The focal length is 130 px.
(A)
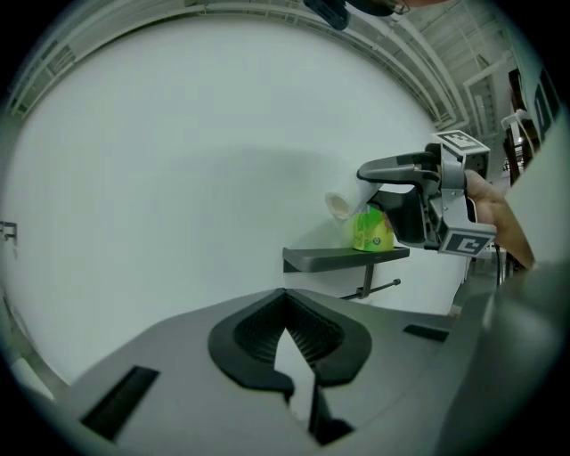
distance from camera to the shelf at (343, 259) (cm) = 18.0
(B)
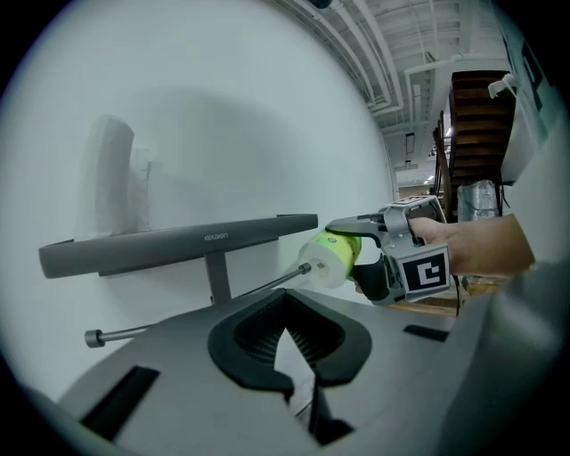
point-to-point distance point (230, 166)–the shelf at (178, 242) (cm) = 15.4
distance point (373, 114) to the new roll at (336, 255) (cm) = 262.1
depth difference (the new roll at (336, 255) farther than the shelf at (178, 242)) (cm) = 11.5
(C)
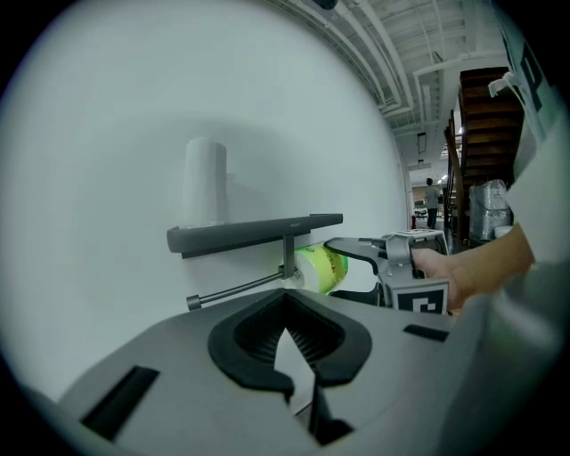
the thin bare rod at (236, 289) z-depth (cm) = 15.3
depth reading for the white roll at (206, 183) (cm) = 12.8
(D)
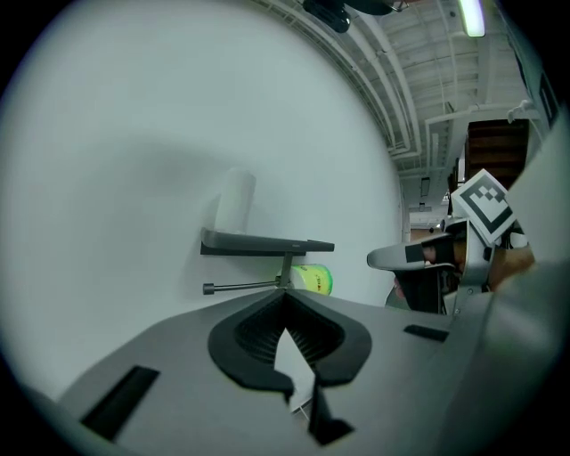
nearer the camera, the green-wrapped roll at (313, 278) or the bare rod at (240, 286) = bare rod
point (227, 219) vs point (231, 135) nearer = point (227, 219)
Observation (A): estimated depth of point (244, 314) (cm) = 6.7
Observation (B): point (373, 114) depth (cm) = 152.0
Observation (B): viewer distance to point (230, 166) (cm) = 18.9
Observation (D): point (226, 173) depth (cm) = 24.7
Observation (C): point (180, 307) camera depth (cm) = 16.5
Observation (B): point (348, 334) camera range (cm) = 4.9
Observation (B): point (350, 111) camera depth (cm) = 62.3
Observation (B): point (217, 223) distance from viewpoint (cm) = 9.6
